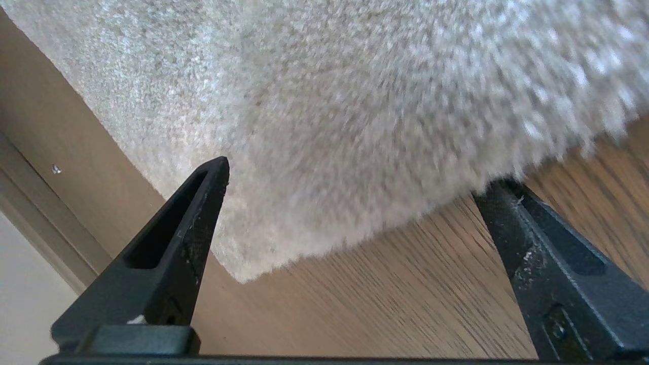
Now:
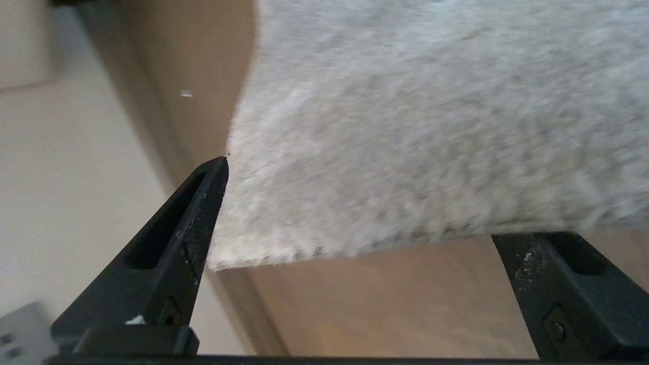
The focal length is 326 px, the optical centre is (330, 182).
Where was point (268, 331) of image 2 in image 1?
out of view
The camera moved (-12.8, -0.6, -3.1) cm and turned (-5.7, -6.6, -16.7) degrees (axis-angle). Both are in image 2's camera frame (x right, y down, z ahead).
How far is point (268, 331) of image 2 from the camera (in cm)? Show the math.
Same point in image 1: out of view, so can't triangulate
Depth by eye ≈ 65.5 cm
